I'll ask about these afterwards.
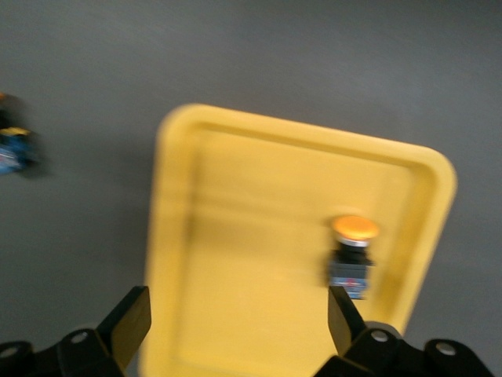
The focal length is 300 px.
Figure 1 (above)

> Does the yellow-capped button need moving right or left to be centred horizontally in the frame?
left
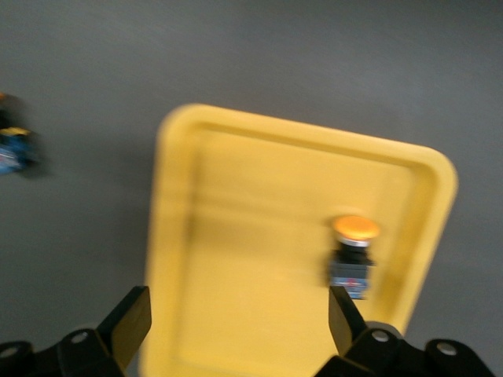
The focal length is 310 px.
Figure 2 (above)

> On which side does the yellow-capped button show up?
right
